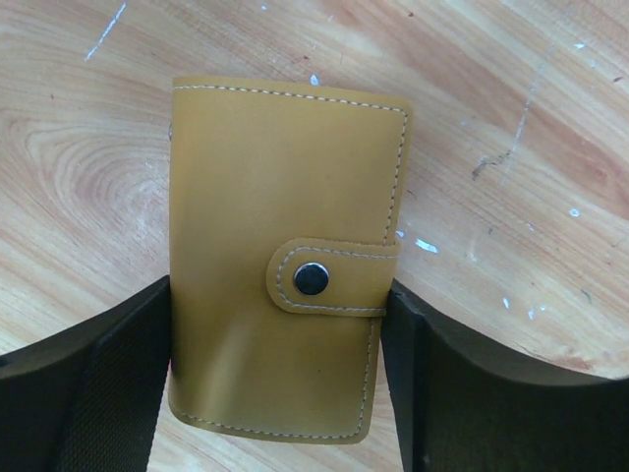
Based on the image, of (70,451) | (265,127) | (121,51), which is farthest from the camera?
(121,51)

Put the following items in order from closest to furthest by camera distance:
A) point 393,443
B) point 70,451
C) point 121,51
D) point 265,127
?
point 70,451
point 265,127
point 121,51
point 393,443

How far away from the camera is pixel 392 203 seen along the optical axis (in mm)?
123

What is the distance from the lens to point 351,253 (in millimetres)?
121

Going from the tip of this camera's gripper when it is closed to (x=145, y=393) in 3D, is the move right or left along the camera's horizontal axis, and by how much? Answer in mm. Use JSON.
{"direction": "left", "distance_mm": 34}

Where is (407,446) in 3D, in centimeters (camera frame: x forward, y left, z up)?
(11.5, -2.5, -5.7)

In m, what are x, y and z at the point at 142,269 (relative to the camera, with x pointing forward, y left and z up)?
(0.152, 0.063, -0.012)

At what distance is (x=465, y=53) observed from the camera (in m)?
0.142

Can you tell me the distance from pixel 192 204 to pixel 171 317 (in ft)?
0.127

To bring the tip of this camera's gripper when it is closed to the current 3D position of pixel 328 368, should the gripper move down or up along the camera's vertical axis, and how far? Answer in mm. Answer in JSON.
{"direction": "down", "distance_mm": 21}

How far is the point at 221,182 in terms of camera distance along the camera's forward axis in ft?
0.381

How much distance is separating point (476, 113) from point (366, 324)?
8.2cm

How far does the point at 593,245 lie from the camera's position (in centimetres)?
15.8

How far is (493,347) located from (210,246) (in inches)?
2.98

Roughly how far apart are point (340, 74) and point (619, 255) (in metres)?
0.122

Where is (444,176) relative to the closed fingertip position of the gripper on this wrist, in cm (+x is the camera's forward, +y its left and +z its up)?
(0.1, -5.8, 4.0)

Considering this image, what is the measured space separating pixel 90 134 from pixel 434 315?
125 mm

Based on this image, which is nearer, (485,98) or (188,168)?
(188,168)

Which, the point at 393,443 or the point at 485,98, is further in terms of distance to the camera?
the point at 393,443

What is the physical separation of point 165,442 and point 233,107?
0.134 m

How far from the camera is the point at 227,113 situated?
0.114 metres

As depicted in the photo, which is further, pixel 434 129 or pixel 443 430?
pixel 434 129

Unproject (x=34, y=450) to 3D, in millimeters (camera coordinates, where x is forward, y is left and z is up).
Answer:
(66, 45, -34)

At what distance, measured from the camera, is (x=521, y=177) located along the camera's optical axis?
15.2cm

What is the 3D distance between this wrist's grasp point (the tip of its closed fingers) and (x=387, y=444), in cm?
8.1

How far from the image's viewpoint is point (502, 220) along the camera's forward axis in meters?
0.154

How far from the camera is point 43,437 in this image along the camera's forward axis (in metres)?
0.068
